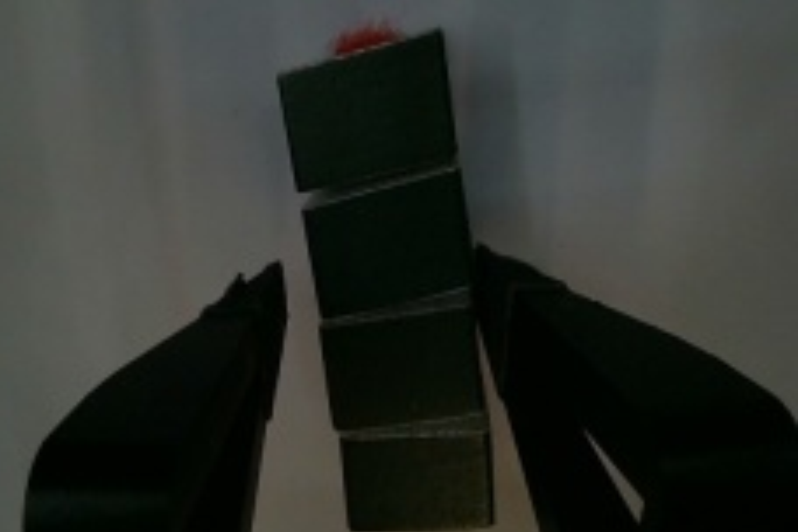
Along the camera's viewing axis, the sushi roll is 0.119 meters out.
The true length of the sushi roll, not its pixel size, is 0.036 meters.
